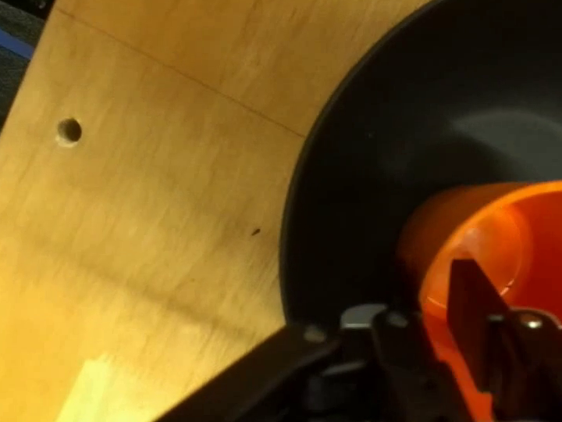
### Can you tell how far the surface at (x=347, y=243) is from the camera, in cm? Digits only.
20.6

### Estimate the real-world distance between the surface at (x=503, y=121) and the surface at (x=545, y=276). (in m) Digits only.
0.060

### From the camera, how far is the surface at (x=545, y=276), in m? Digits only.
0.203

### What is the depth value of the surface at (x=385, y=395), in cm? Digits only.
9.5

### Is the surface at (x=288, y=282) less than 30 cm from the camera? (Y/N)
Y

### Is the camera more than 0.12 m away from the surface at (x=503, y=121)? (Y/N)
Y

